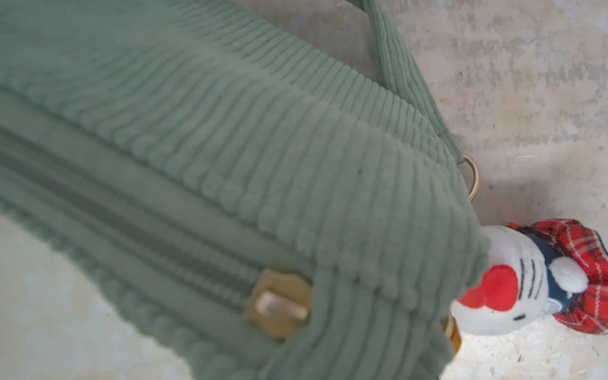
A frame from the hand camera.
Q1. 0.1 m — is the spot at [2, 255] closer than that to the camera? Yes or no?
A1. No.

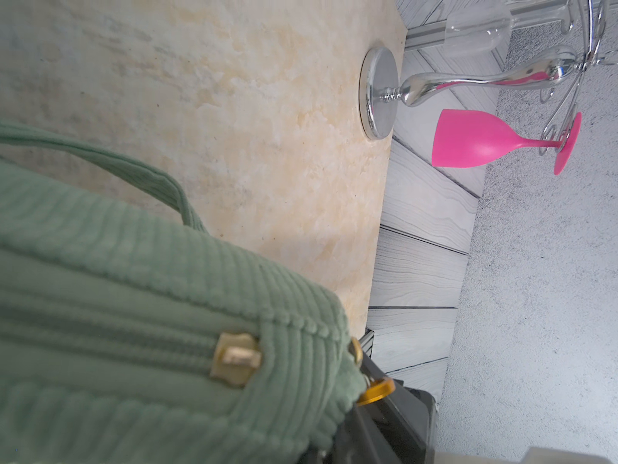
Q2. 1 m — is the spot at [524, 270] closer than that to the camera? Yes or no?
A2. Yes.

